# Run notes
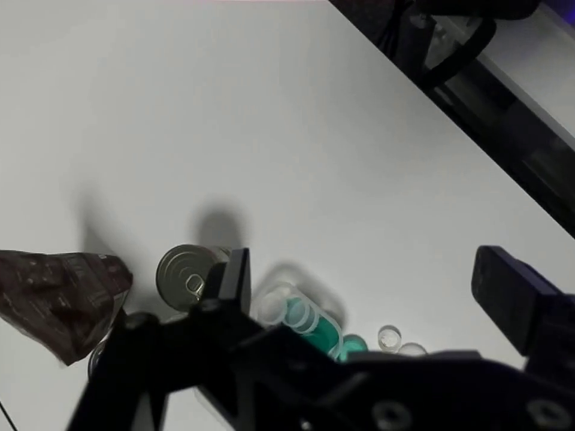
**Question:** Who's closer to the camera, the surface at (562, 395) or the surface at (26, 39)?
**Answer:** the surface at (562, 395)

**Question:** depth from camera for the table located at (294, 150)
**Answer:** 55.1 cm

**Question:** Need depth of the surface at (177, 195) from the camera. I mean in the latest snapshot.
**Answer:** 58.0 cm

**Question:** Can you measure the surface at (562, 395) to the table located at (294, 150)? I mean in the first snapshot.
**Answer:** 49.5 cm

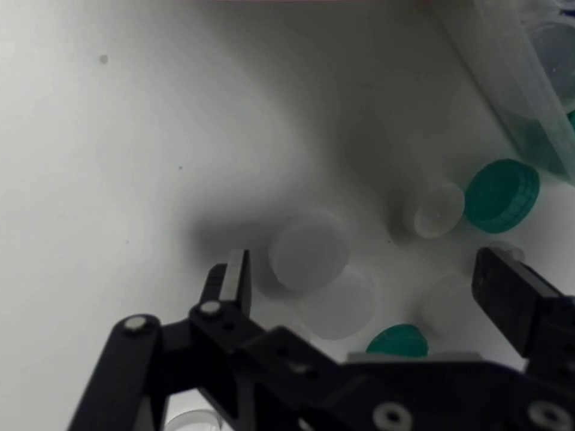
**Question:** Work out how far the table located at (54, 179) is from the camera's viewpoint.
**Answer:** 14.7 cm

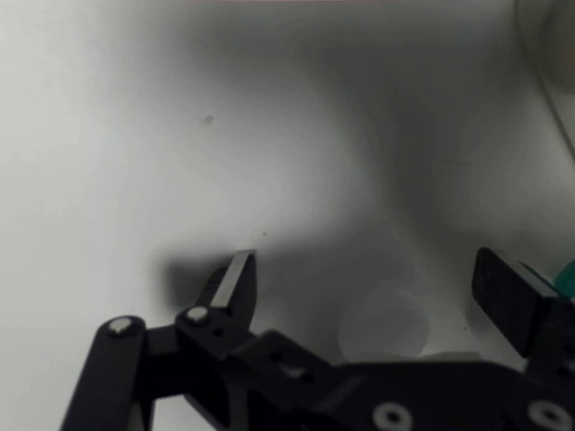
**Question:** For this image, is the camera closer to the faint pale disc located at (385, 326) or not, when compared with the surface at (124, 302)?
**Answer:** no

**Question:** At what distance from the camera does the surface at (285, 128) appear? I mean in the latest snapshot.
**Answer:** 13.6 cm

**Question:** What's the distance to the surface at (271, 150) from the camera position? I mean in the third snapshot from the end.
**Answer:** 55.8 cm

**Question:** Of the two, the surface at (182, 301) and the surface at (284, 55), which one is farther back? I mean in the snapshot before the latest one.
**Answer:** the surface at (182, 301)

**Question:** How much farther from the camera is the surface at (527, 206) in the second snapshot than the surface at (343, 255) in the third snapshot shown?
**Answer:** 6.1 cm

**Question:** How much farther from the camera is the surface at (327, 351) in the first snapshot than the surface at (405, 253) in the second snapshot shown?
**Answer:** 26.8 cm

